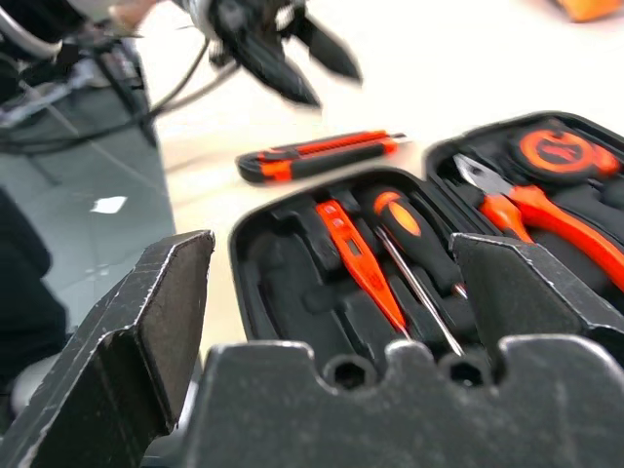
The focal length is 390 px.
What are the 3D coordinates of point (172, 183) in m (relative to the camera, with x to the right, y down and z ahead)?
(-0.123, -0.045, 0.349)

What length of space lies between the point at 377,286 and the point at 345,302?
0.070ft

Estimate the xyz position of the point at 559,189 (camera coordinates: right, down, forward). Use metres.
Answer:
(0.167, -0.029, 0.254)

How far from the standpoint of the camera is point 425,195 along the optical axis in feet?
0.859

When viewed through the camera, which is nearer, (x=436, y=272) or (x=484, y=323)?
(x=484, y=323)

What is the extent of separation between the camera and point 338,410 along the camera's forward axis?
44 millimetres

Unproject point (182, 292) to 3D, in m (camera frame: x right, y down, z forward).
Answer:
(-0.025, 0.012, 0.076)

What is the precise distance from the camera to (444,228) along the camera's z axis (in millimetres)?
244

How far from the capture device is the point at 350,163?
328 millimetres

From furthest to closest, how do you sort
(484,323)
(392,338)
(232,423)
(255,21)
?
(255,21) → (392,338) → (484,323) → (232,423)

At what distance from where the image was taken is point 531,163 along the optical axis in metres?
0.266

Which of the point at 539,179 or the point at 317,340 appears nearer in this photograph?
the point at 317,340

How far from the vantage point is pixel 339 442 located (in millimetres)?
41

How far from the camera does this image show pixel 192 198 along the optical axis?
0.331 meters

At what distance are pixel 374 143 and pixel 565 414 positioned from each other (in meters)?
0.302

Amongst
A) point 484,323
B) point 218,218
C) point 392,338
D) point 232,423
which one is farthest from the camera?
point 218,218

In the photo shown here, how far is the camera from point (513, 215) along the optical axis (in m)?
0.237

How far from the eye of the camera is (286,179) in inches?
12.67

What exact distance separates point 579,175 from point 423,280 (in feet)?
0.438

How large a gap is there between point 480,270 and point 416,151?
0.850ft

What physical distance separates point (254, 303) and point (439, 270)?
0.358 ft

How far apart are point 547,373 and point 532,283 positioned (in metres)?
0.024

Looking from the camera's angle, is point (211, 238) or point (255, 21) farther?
point (255, 21)
